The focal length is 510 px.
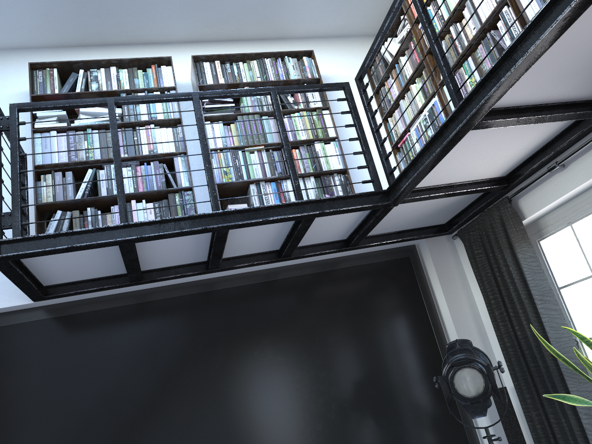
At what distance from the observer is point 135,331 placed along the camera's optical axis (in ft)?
11.7

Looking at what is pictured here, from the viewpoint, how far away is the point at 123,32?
4218 millimetres

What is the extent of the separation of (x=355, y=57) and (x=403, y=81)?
2.68 ft

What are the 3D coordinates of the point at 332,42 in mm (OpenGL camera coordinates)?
(342, 1506, -4854)

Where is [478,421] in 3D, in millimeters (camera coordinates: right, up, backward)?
(1346, -1621, -3780)

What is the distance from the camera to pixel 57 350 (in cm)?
341

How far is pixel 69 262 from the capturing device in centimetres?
307

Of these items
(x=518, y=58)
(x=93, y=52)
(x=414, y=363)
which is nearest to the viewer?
(x=518, y=58)

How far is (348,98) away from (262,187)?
2.97ft

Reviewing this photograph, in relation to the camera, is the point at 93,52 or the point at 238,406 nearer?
the point at 238,406

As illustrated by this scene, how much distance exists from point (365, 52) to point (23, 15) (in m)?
2.90

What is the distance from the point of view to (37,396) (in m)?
3.27

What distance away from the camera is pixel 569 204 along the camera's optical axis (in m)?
3.20

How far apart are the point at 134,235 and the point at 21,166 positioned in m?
1.13

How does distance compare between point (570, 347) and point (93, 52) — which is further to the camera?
point (93, 52)

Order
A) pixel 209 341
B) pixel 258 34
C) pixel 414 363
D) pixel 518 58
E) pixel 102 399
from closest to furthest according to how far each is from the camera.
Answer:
pixel 518 58 < pixel 102 399 < pixel 209 341 < pixel 414 363 < pixel 258 34

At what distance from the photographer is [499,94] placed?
2.17 meters

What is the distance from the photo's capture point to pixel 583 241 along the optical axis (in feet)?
10.3

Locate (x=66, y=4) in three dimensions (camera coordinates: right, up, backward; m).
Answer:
(-1.72, 1.47, -3.84)

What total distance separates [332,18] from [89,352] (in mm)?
3392

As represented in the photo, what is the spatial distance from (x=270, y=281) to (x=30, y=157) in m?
2.00

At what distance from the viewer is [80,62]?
12.7 feet

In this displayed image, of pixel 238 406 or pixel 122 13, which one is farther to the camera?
pixel 122 13
